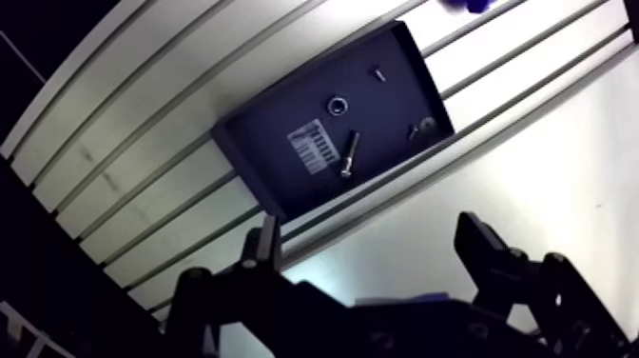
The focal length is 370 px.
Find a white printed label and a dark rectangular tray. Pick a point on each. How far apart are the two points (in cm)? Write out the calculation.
White printed label: at (309, 139), depth ≈ 36.9 cm
Dark rectangular tray: at (391, 104), depth ≈ 35.3 cm
Offset in the image plane ≈ 8.9 cm
Depth offset = 36.9 − 35.3 = 1.6 cm
Total distance = √(offset in the image plane² + depth offset²) = √(8.9² + 1.6²) = 9.0 cm
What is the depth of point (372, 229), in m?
0.416
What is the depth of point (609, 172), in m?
0.384
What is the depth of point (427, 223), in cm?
41.3
